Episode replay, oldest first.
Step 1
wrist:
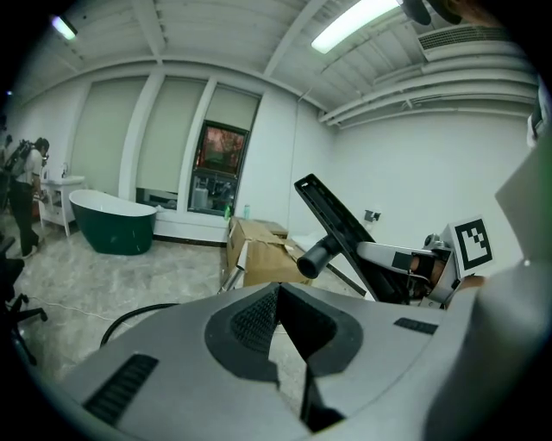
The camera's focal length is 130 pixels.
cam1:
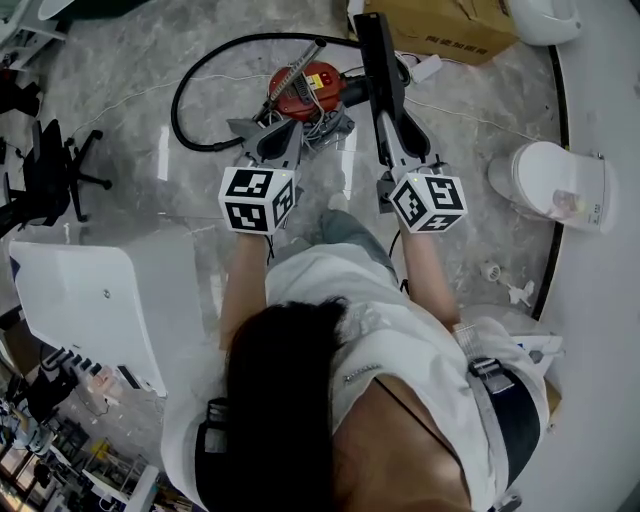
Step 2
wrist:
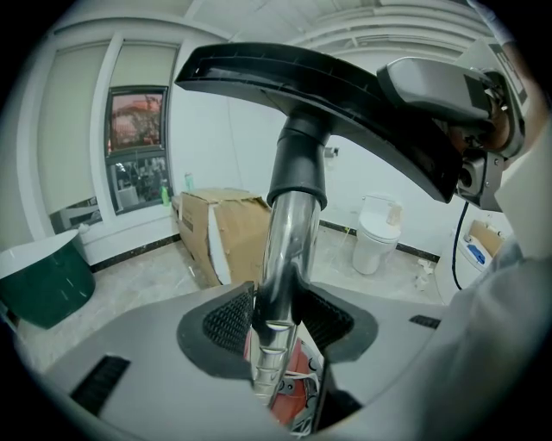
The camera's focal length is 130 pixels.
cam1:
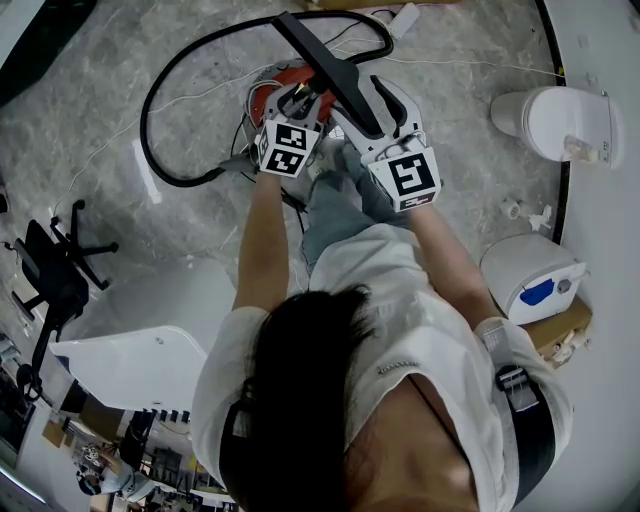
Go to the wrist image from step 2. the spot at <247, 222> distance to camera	0.67 metres.
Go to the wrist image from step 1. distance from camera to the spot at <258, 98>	1.65 metres.
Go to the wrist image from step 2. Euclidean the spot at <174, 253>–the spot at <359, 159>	2.35 metres.
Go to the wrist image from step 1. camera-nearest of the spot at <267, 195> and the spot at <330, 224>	The spot at <330, 224>.
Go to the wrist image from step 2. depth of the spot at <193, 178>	1.34 metres.
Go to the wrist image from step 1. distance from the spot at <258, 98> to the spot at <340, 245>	2.50 metres.
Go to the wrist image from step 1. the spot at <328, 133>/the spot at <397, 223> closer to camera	The spot at <397, 223>.
